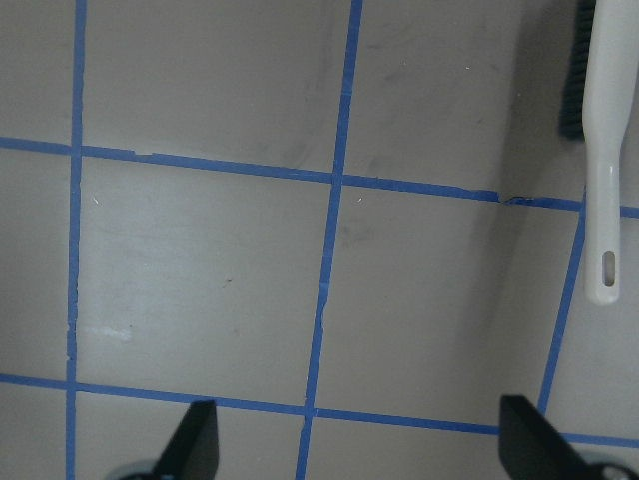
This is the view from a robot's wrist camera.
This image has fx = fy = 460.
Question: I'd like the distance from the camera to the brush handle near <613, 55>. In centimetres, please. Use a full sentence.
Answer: The depth at the brush handle near <613, 55> is 35.9 centimeters.

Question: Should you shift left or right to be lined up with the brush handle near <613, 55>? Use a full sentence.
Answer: To bring the tool in line with the brush handle near <613, 55>, nudge it right.

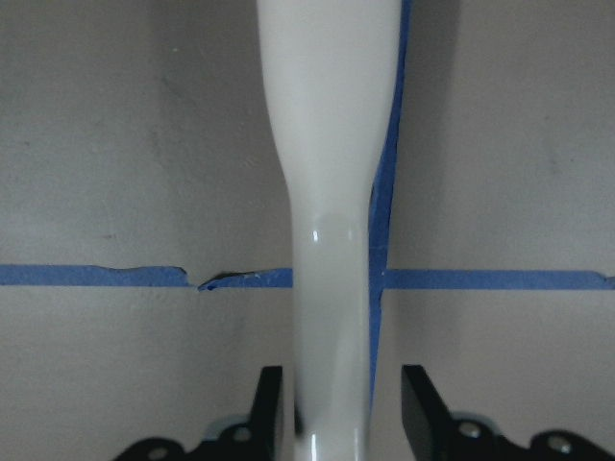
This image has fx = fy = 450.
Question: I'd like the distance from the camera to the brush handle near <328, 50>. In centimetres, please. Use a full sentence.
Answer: The depth at the brush handle near <328, 50> is 11.8 centimeters.

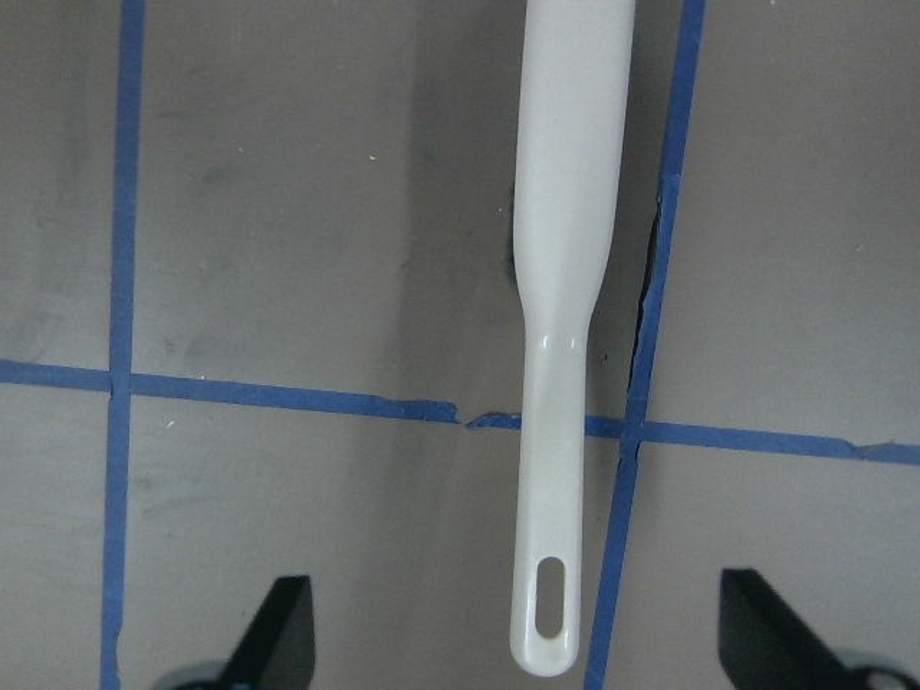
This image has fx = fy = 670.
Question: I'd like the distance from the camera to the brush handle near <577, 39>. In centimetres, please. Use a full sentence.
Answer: The depth at the brush handle near <577, 39> is 23.1 centimeters.

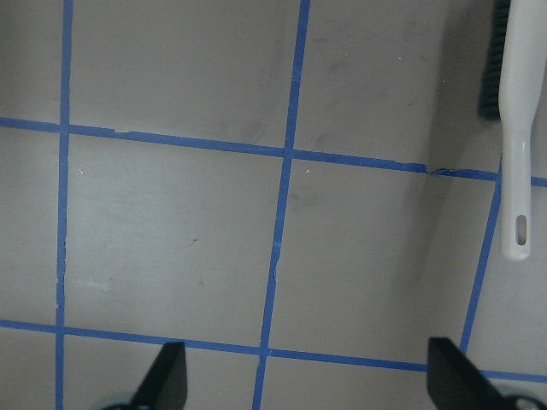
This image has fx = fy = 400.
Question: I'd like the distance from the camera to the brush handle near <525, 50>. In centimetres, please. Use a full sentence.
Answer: The depth at the brush handle near <525, 50> is 35.8 centimeters.

